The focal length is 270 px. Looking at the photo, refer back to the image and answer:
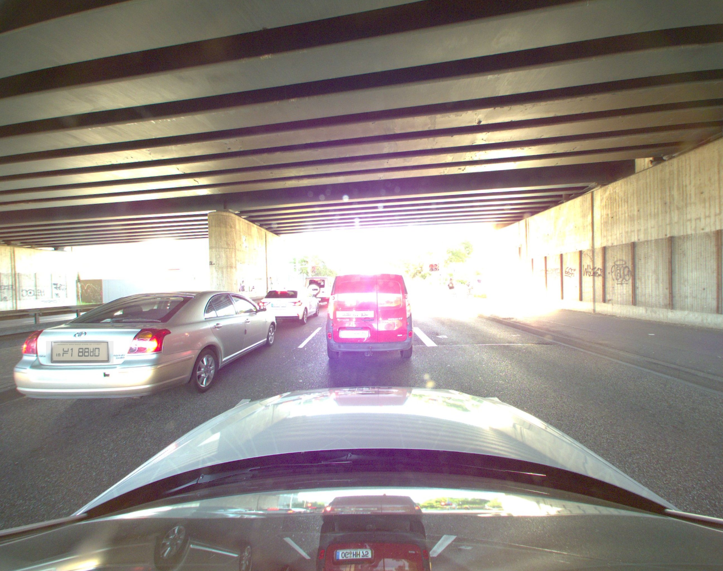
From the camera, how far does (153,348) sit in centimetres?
315

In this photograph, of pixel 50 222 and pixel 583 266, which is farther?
pixel 50 222

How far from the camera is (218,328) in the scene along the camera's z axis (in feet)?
14.0

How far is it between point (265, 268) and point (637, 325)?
54.7 feet

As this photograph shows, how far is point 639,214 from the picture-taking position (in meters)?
8.45

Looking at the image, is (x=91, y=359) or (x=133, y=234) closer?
(x=91, y=359)

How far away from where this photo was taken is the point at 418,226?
18.5 m

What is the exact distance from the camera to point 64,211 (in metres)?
14.7

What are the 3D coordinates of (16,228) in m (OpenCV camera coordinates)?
(-21.37, -3.35, 16.53)

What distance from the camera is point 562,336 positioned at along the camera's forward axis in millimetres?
6872

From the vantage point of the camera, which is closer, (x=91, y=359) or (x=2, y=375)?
(x=91, y=359)

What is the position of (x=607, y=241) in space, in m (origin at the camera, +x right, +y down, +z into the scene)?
(8.57, -1.50, 9.60)

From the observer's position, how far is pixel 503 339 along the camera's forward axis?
7103mm

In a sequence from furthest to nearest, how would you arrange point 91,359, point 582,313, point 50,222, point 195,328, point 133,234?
point 133,234 → point 50,222 → point 582,313 → point 195,328 → point 91,359

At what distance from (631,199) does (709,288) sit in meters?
3.36

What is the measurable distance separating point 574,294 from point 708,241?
4753 millimetres

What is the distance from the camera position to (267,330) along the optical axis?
6251 millimetres

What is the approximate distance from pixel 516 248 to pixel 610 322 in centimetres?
802

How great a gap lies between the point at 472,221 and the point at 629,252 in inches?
388

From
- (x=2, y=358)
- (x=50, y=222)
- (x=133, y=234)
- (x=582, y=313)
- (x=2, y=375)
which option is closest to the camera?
(x=2, y=375)

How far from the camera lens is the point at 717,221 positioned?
655 centimetres

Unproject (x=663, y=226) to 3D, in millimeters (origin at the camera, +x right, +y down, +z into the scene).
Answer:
(8521, -1633, 7755)

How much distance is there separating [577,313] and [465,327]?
4.83 m
